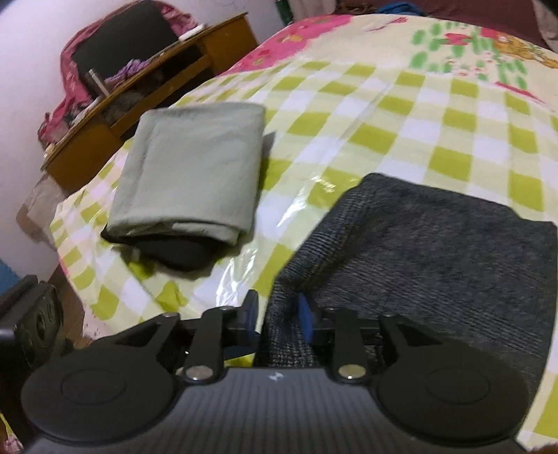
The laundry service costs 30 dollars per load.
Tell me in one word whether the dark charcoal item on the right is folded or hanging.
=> Folded
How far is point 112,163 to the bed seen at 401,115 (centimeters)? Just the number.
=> 70
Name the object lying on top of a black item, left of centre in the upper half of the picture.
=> A light grey cloth
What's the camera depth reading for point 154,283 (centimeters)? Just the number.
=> 32
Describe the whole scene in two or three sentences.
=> A bed with a yellow and white checked, floral sheet has a dark charcoal cloth and a lighter grey cloth lying on it. A black gripper reaches in from the bottom of the picture. At the top left there is a piece of wooden furniture with pink fabric and a dark panel beside it.
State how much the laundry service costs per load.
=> 30 dollars
